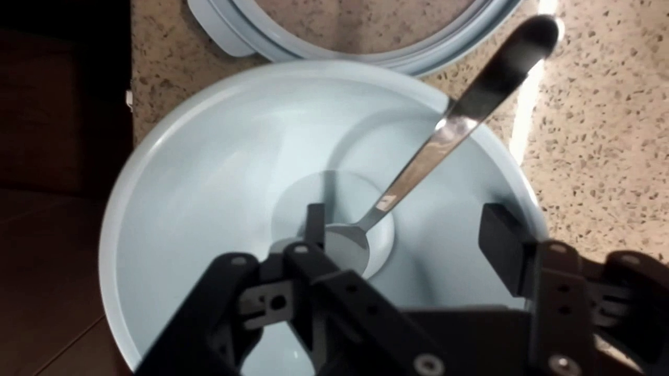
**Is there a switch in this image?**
No

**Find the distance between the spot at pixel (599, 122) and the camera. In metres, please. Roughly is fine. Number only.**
0.22

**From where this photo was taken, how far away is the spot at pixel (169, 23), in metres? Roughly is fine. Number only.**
0.22

